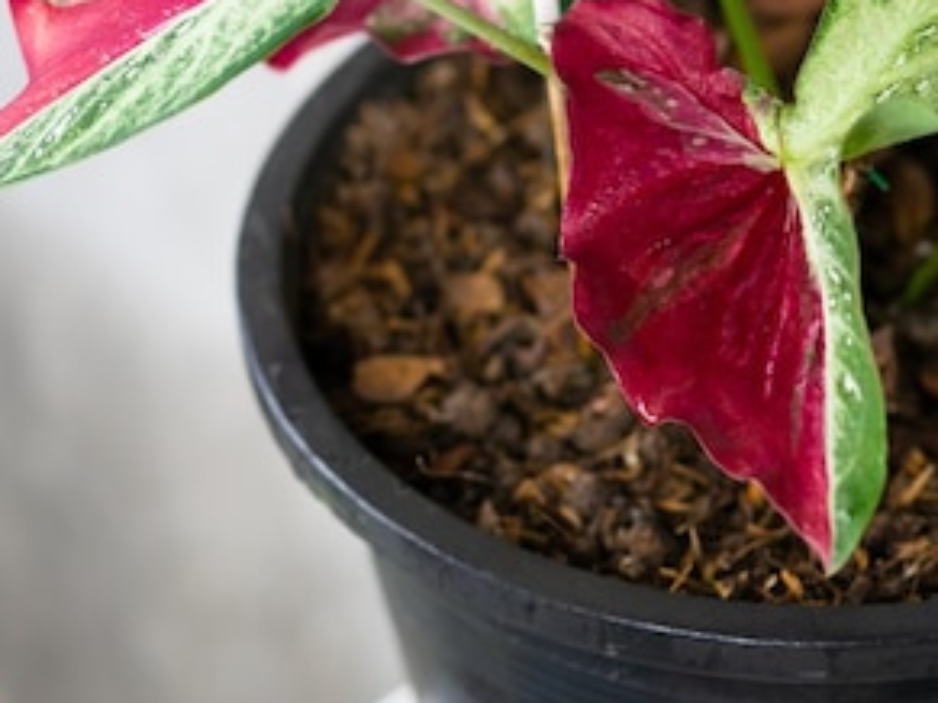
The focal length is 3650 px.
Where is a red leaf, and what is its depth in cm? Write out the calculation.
Pixel: (694, 253)
Endpoints: (604, 1), (823, 556)
Size in pixels = √((823 - 604)² + (556 - 1)²) = 597 px
True size ≈ 8.3 cm
Depth = focal length × true size / size in pixels = 3650 × 8.3 / 597 = 50.7 cm
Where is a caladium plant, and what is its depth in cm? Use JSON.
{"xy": [639, 66], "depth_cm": 51.2}
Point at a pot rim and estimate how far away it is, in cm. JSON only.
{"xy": [878, 627], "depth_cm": 50.7}
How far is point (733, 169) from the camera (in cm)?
51.3
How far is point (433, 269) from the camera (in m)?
0.626
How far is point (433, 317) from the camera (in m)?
0.613
